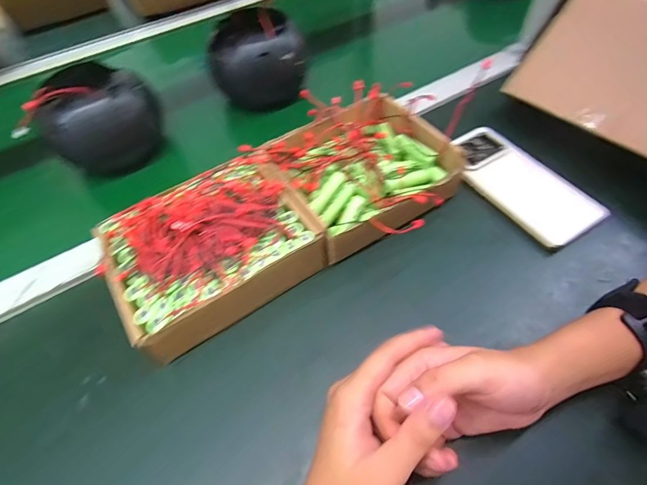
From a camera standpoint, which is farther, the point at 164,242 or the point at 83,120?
the point at 83,120

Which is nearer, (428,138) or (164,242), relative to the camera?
(164,242)

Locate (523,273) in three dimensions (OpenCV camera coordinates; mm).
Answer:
(181, 29, 339)

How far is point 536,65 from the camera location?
429 millimetres

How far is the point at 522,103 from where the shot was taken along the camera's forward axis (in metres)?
0.425

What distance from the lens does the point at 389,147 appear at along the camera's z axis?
1.379ft

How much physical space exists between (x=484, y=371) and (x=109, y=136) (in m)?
0.451

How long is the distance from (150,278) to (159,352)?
59 mm

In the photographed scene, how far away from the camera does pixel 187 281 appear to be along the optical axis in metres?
0.300

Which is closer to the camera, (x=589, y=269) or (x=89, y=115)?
(x=589, y=269)

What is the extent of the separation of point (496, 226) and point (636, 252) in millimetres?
126

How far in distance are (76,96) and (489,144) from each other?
460 millimetres

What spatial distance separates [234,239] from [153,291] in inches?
3.05

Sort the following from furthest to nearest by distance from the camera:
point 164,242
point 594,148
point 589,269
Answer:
point 594,148 → point 589,269 → point 164,242

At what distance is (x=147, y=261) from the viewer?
0.303 meters

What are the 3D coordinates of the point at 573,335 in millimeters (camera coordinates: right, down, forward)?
(165, 61, 246)

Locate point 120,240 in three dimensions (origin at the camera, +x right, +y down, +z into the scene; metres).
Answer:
(-0.176, -0.002, 0.324)

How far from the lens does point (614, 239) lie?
0.357 m

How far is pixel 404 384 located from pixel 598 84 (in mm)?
397

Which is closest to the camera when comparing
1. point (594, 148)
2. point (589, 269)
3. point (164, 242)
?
point (164, 242)

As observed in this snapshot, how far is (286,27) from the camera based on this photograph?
0.473 metres

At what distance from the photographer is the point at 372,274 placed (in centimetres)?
36.0

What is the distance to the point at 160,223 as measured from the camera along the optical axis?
319 mm
